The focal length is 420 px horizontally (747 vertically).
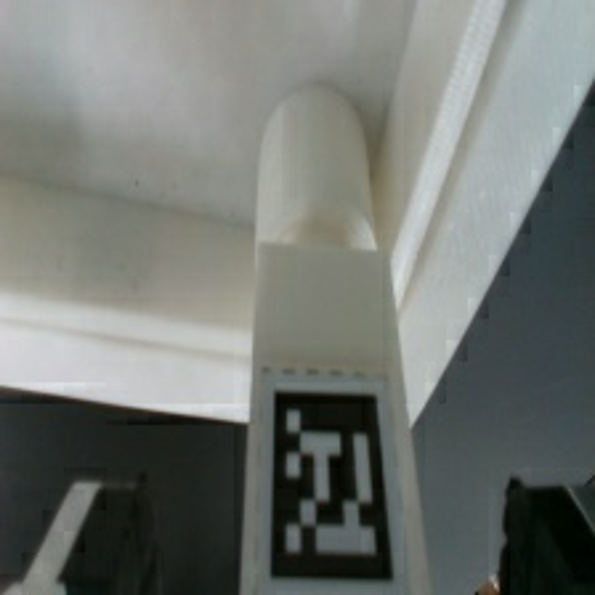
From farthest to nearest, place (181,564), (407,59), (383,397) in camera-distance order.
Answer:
(181,564)
(407,59)
(383,397)

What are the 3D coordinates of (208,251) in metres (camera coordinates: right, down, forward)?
(-0.030, -0.007, 0.133)

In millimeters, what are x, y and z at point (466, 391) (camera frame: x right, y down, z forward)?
(76, 26, 196)

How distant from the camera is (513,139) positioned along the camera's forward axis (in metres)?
0.09

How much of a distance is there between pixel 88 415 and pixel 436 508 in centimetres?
19.4

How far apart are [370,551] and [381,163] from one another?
71 millimetres

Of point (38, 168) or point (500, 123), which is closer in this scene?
point (500, 123)

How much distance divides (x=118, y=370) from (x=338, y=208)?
7.6cm

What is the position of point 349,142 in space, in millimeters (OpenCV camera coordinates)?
(13, -23, 114)

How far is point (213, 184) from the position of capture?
13.2cm

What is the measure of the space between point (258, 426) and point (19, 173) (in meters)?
0.10

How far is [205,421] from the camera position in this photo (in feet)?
0.66

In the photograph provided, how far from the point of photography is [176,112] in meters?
0.12

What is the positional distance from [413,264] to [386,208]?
0.01 metres

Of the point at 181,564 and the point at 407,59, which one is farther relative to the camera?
the point at 181,564

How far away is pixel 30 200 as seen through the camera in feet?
0.41

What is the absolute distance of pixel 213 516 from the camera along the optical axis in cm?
25.1

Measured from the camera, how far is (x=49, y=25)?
107 millimetres

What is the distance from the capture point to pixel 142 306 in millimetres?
121

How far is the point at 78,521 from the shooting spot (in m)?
0.07

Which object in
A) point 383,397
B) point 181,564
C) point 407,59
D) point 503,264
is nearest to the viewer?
point 383,397

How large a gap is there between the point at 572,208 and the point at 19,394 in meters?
0.23

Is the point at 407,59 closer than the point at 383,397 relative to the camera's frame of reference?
No
